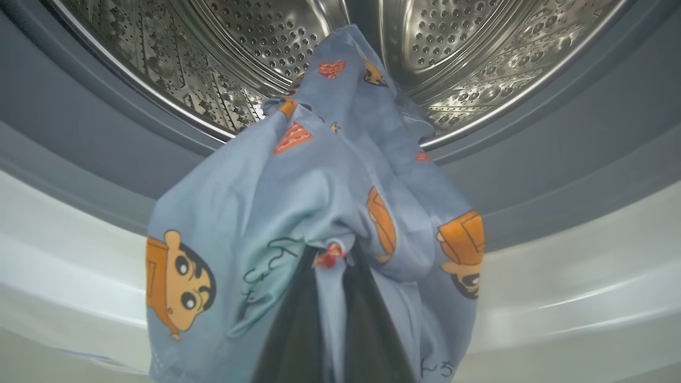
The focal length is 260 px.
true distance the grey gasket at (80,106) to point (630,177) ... 23.9 centimetres.
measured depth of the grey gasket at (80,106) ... 12.1 centimetres.
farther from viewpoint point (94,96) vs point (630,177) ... Point (94,96).
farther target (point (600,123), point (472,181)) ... Point (472,181).
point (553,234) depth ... 11.7 centimetres.
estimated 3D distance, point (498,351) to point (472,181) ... 11.6 centimetres.
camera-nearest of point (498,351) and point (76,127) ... Point (76,127).
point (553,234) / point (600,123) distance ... 5.2 centimetres.
